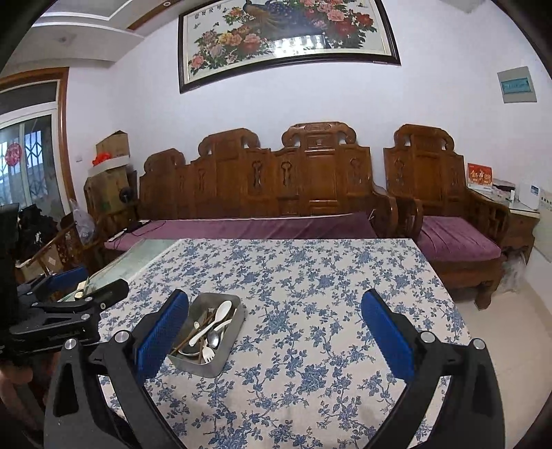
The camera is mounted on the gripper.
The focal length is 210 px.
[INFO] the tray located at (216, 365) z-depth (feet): 1
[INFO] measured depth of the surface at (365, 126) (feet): 4
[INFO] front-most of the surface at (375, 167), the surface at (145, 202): surface at (375, 167)
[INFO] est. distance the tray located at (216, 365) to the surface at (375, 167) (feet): 5
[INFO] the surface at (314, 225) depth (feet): 4
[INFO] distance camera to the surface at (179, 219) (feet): 6
